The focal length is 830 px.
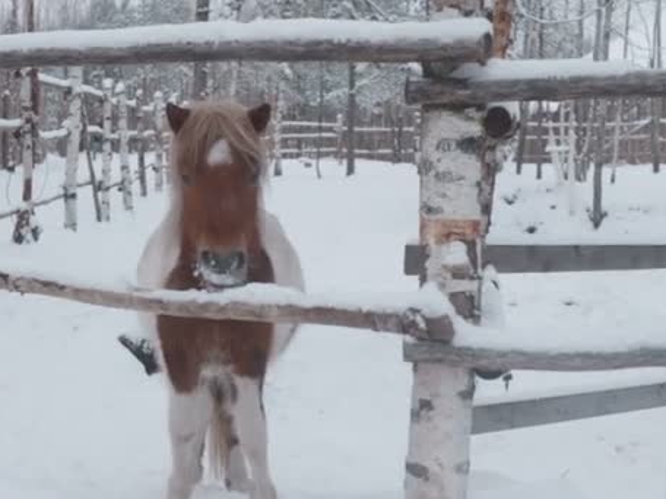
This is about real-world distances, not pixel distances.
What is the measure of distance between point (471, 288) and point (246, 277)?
911 millimetres

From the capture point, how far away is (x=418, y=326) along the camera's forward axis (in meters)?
2.36

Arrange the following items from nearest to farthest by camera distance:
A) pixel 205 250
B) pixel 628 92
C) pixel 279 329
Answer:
pixel 628 92, pixel 205 250, pixel 279 329

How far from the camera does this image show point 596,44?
1453 centimetres

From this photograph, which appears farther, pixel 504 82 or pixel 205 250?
pixel 205 250

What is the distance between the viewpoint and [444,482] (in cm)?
264

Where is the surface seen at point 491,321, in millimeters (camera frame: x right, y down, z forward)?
(514, 235, 2711)

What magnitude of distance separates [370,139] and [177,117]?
2496 centimetres

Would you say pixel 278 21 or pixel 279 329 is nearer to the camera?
pixel 278 21

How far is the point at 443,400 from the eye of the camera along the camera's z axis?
2605 mm

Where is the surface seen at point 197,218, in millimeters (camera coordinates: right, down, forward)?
(-479, -111, 2921)

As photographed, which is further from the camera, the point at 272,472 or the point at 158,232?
the point at 272,472

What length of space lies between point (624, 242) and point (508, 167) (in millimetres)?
19296

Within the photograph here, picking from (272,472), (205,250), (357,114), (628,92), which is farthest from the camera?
(357,114)

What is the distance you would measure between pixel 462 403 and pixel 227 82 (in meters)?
15.7

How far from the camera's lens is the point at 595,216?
1421 centimetres

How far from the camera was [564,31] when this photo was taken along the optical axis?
25227 millimetres

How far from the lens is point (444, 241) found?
8.41 feet

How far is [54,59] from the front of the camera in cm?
269

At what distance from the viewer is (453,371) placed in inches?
102

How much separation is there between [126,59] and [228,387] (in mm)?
1393

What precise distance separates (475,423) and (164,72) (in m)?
28.9

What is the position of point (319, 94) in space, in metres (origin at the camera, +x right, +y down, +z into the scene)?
(-0.48, -5.35, 28.49)
